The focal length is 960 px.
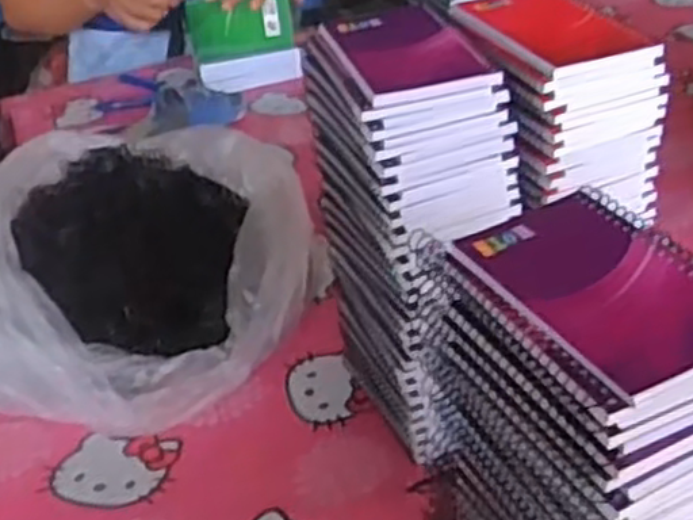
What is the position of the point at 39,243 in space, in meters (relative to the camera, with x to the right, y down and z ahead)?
(-0.261, -0.016, 0.839)

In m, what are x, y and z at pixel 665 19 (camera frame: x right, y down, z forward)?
(0.467, -0.352, 1.360)

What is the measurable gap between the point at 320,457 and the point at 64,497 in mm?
182

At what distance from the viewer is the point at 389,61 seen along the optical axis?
0.584m

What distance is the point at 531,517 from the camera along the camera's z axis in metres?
0.468

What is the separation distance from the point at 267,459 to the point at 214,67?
0.686m

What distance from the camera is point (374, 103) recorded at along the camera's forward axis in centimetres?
54.6

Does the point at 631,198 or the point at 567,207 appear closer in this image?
the point at 567,207

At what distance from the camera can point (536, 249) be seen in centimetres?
45.2

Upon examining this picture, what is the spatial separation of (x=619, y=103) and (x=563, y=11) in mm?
89

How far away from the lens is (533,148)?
23.28 inches

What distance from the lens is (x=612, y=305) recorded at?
41.1 centimetres

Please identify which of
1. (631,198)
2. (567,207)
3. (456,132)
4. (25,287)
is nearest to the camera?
(567,207)

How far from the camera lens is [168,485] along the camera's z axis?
0.709 metres

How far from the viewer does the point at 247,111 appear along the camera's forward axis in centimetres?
120.7

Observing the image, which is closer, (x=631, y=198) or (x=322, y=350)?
(x=631, y=198)

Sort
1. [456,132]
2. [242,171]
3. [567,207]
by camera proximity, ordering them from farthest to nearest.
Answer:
1. [242,171]
2. [456,132]
3. [567,207]

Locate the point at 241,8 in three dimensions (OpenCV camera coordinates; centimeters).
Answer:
(-13.6, -32.7, 123.7)

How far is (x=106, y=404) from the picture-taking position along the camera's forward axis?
74.3 centimetres

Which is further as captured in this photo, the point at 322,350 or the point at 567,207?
the point at 322,350

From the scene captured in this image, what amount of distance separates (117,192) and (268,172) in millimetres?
136

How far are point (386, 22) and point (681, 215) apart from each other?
1.368 feet
